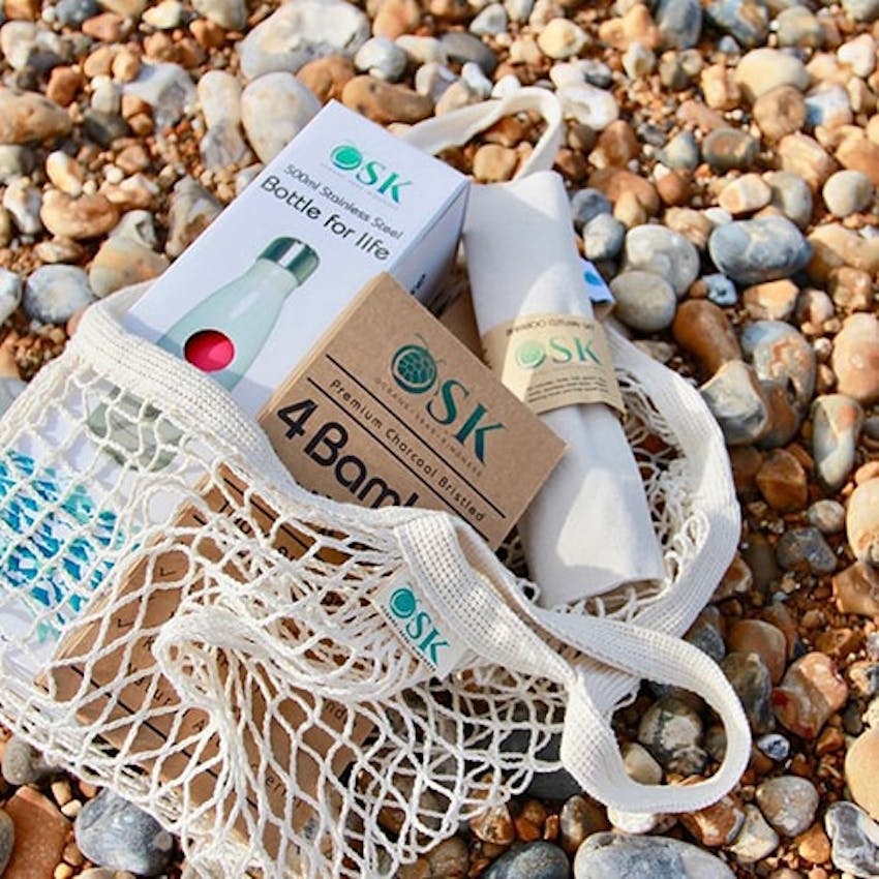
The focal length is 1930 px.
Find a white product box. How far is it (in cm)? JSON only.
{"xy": [305, 250], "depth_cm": 99.7}
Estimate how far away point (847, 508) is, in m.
1.085
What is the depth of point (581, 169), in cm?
121.2
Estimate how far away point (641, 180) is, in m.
1.199
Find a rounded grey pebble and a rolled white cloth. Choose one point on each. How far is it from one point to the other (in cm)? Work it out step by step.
Rounded grey pebble: at (122, 836), depth: about 96.5 cm
Rolled white cloth: at (598, 456), depth: about 100.6 cm
Difference across the image: about 30.7 cm
Depth difference = 100.6 - 96.5 = 4.1 cm
Distance = sqrt(difference across the image^2 + depth difference^2) = sqrt(30.7^2 + 4.1^2) = 31.0 cm
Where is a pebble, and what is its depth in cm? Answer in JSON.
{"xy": [642, 857], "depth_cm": 95.3}
